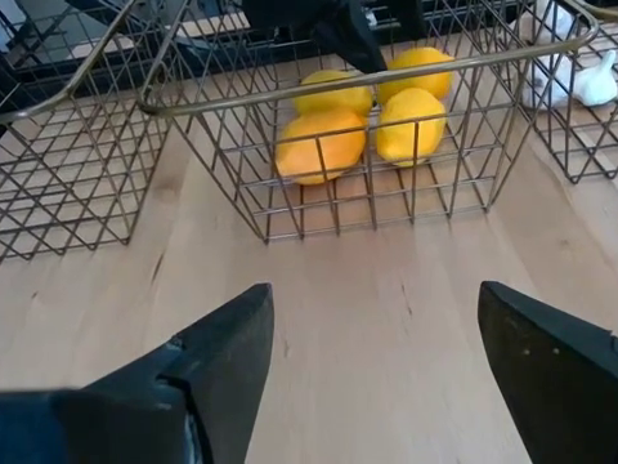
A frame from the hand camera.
the large yellow lemon at (x=411, y=103) vertical misalignment, end effector frame (centimeters; use signs: + is up) = +3.5
the large yellow lemon at (x=411, y=103) along-axis distance ahead of gripper (centimeters) = 22.0
horizontal and vertical fingertip correction for the garlic bulb at (x=595, y=83) (centimeters; positive means right and up) = +20.0, +4.9
end effector approach distance the garlic bulb at (x=595, y=83) (centimeters) = 26.3
the large yellow lemon at (x=411, y=103) horizontal side vs hand = right
